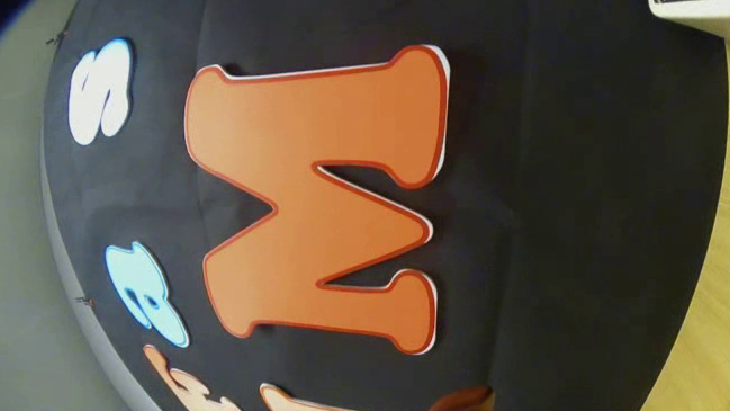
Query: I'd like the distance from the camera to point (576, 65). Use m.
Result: 0.311
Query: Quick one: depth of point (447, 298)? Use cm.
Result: 39.2
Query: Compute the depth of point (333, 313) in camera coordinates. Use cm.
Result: 43.3
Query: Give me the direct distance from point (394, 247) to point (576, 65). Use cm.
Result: 30.2
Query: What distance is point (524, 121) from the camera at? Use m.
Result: 0.336
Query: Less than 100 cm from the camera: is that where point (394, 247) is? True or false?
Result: True
